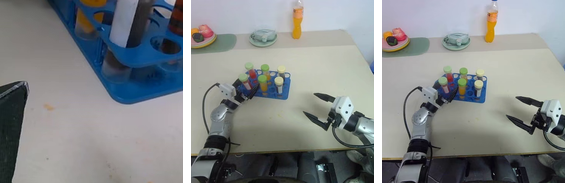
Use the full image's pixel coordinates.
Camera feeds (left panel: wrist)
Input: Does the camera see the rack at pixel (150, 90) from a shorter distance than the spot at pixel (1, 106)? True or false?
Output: false
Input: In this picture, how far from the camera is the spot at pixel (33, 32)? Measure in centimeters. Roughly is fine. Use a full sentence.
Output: From the lens, the spot at pixel (33, 32) is about 31 cm away.
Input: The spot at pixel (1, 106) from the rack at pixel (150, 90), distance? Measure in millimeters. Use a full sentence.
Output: The distance separating the spot at pixel (1, 106) and the rack at pixel (150, 90) is roughly 199 mm.
